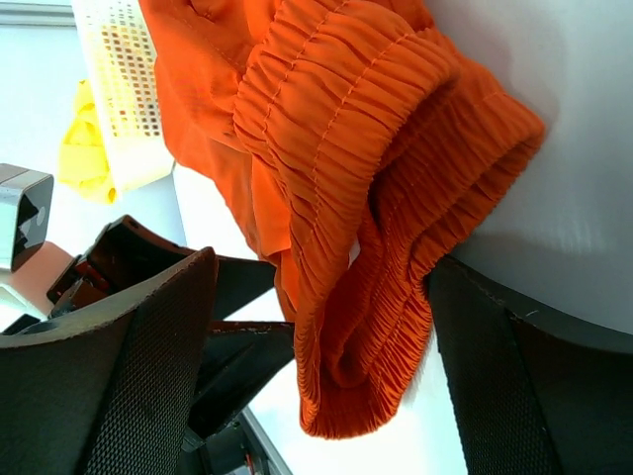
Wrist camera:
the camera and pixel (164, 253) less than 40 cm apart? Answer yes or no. yes
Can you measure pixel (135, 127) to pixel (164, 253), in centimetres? approx. 39.8 cm
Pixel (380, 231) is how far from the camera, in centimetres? approx. 13.7 cm
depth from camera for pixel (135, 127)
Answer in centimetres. approx. 57.3 cm
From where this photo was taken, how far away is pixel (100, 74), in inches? approx. 21.8 in
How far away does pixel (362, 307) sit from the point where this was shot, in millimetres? approx. 160 mm
